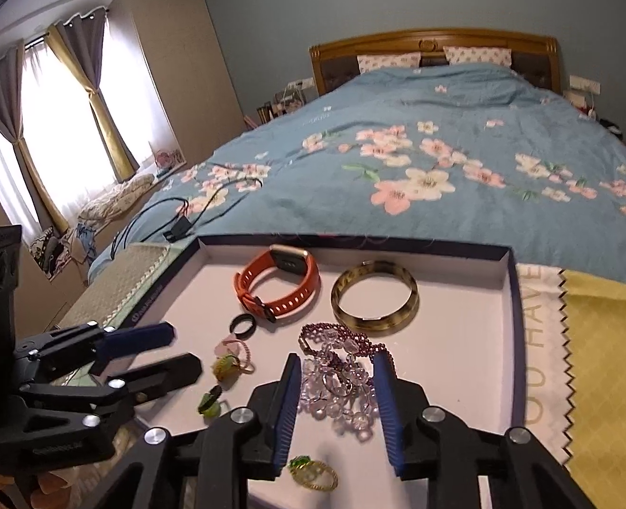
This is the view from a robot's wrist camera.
[request] Quick check: how far is the surface at (226, 266) from the surface at (355, 229), in centimetres? Just the number.
[reply] 19.9
[request] Estimate how far from the lens the surface at (378, 94) is. Measure in centimetres. Just the number.
[reply] 130.7
[request] is the surface at (355, 229) nearer to camera compared to the surface at (535, 151)
[reply] Yes
